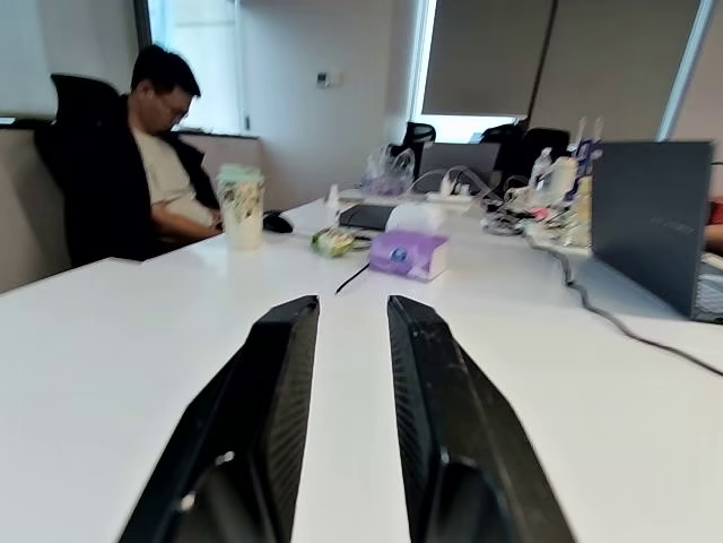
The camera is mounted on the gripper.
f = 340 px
What's the distance from my viewpoint to the cup?
Answer:
25.5in
What is the Euclidean distance between the surface at (x=565, y=295) and the purple tissue box at pixel (x=410, y=252)?
Answer:
9.8in
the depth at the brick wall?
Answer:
Brick wall not visible
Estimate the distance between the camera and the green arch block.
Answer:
Not in view
